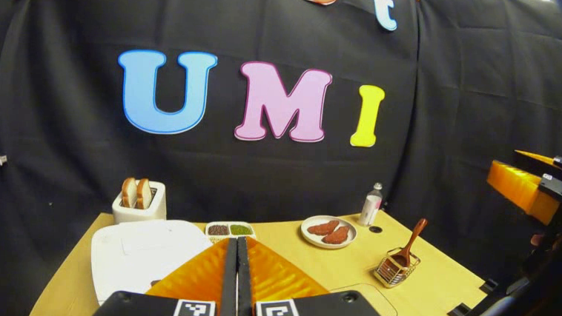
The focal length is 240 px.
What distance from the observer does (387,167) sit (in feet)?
3.711

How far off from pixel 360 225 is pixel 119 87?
1.044m

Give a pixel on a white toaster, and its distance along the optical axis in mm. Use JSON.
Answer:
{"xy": [153, 211], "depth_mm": 526}

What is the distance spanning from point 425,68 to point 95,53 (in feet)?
4.797

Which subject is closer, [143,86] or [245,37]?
[143,86]

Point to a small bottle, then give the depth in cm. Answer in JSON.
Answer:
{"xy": [371, 205], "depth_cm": 85.3}

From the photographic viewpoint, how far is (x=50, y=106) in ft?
1.587

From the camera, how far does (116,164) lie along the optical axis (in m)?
0.650

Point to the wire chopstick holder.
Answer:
[394,270]

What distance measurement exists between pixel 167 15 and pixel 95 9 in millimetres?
270

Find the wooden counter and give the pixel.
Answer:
(440, 288)

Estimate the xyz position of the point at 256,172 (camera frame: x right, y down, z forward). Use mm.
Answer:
(-88, 58, 855)

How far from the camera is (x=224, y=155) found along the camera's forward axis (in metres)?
0.790

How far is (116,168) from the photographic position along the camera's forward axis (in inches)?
25.76

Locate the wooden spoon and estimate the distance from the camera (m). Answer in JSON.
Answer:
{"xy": [411, 240], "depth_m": 0.538}

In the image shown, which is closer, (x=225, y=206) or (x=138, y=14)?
(x=138, y=14)

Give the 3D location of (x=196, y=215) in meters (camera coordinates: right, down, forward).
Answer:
(-0.301, 0.252, 0.819)

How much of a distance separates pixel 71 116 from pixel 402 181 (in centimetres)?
153.7

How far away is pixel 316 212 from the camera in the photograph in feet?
3.357

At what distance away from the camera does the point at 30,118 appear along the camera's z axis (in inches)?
17.81

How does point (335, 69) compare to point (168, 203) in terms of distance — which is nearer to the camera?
point (168, 203)

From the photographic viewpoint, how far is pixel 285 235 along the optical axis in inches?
30.59

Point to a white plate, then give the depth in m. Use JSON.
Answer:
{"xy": [327, 232], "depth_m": 0.798}
